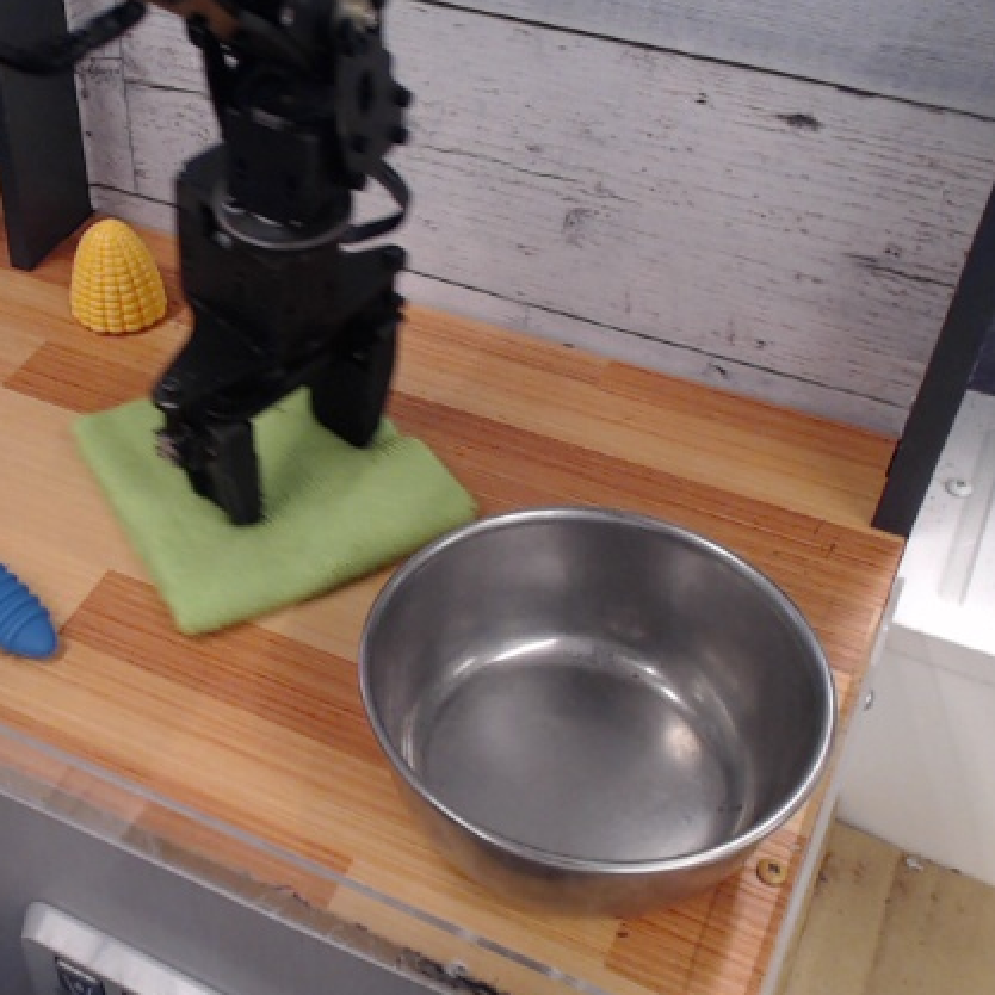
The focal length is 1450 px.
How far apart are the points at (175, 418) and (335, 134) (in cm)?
10.0
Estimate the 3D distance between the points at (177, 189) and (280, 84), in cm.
5.2
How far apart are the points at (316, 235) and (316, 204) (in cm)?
0.8
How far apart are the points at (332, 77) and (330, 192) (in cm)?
4.5
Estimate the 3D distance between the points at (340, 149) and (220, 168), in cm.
5.4
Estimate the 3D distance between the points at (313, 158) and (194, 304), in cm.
7.9
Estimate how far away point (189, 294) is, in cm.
45.7
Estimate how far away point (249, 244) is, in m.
0.409
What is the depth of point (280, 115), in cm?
38.4
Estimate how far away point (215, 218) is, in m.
0.424
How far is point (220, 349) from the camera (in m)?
0.440
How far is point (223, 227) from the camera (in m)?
0.424
